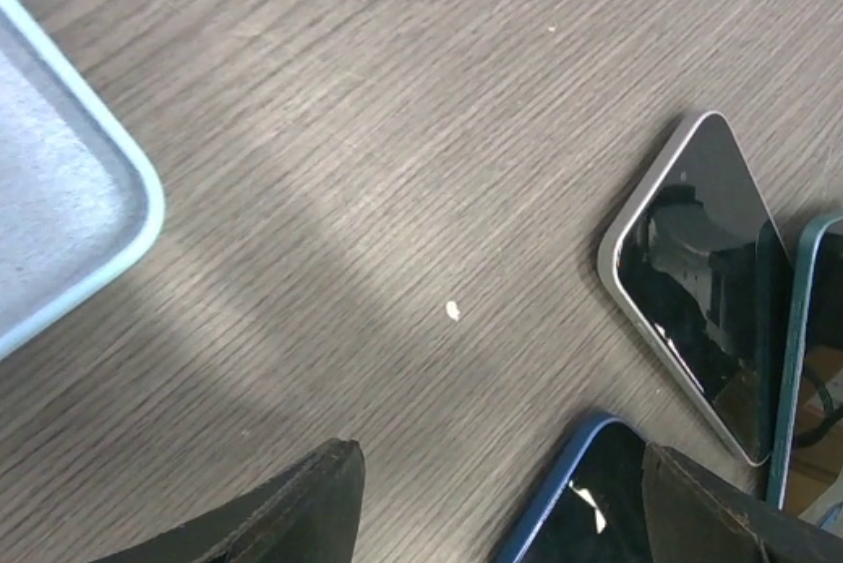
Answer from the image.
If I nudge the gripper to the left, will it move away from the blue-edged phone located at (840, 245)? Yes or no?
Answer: yes
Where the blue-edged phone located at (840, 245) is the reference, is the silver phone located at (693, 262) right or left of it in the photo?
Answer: left
